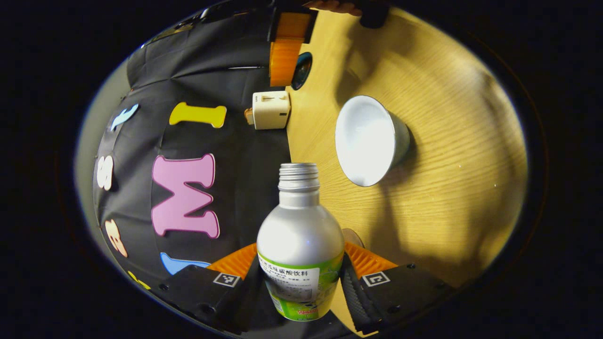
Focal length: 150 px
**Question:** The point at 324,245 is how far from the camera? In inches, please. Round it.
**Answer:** In this image, the depth of the point at 324,245 is roughly 3 in.

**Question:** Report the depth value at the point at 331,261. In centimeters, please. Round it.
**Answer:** The range from the camera to the point at 331,261 is 8 cm.

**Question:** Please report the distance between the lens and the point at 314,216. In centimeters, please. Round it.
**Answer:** From the viewpoint of this photo, the point at 314,216 is 9 cm away.

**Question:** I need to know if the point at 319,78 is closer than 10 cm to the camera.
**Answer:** no

